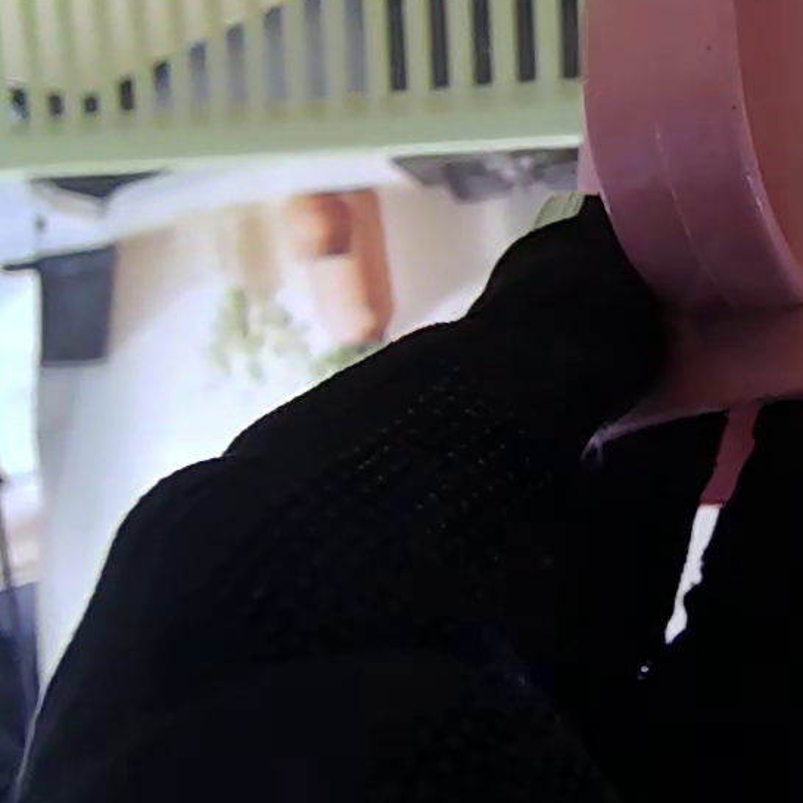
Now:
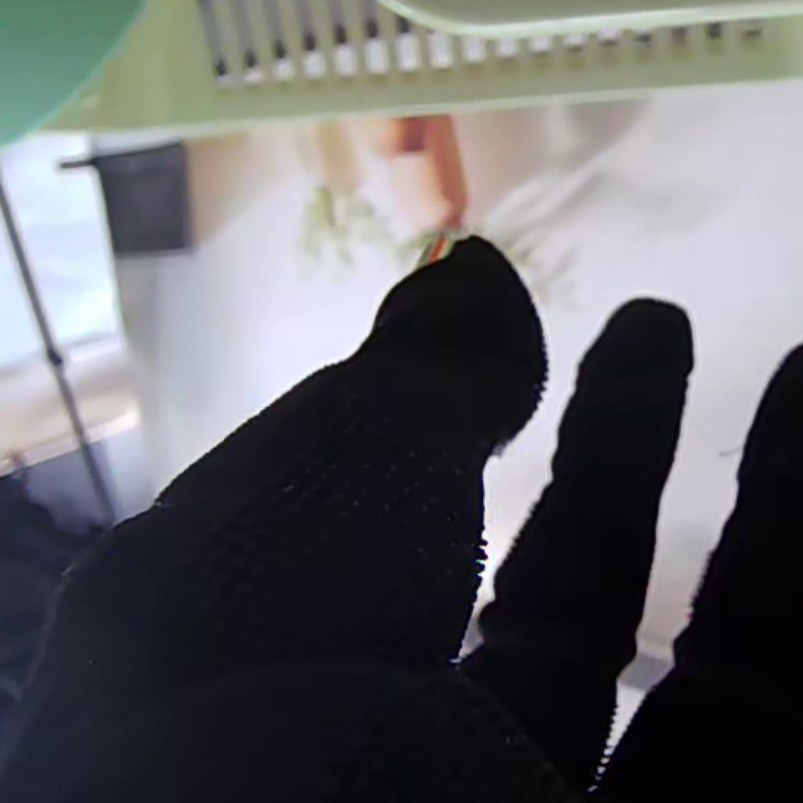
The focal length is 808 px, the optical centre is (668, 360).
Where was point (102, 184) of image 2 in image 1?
[42, 289]
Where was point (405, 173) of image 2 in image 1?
[327, 277]
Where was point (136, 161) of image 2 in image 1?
[72, 264]
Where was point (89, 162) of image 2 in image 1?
[32, 265]
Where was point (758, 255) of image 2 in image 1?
hidden
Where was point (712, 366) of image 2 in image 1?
hidden
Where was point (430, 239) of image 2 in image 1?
[350, 355]
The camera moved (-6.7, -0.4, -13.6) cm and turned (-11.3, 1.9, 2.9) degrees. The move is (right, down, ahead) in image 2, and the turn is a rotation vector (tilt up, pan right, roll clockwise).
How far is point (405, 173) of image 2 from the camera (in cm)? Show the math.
In image 1: (327, 277)
Lens distortion: small
With the camera's turn undone = (327, 277) rotated by (11.3, -1.9, -2.9) degrees = (273, 127)
Shift in x = 273 - 405 = -132 px
Pixels from centre = 273 - 668 = -395 px
Depth = (focal length * move right - pixels from centre * move ahead) / shift = (808 * (-6.7) - (-395) * (-13.6)) / (-132) = (-5413.6 - 5372) / (-132) = -10785.6 / (-132) = 81.7 cm
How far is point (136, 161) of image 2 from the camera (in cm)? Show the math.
In image 1: (72, 264)
Lens distortion: small
With the camera's turn undone = (72, 264) rotated by (11.3, -1.9, -2.9) degrees = (-5, 125)
Shift in x = -5 - 136 = -141 px
Pixels from centre = -5 - 668 = -673 px
Depth = (focal length * move right - pixels from centre * move ahead) / shift = (808 * (-6.7) - (-673) * (-13.6)) / (-141) = (-5413.6 - 9152.8) / (-141) = -14566.4 / (-141) = 103.3 cm
